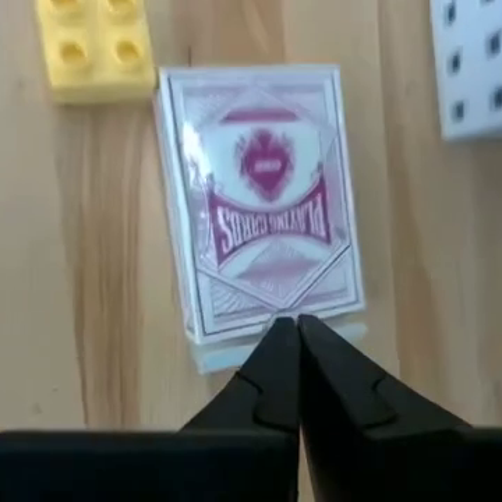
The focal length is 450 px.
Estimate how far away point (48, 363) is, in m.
0.152
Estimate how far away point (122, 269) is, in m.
0.159
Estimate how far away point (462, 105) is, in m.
0.185
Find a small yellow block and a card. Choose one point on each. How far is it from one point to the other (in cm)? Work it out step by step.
Small yellow block: pixel (94, 29), depth ≈ 13.3 cm
Card: pixel (248, 119), depth ≈ 15.1 cm
Difference in the image plane ≈ 5.1 cm
Depth difference = 15.1 − 13.3 = 1.8 cm
Distance = √(difference in the image plane² + depth difference²) = √(5.1² + 1.8²) = 5.4 cm
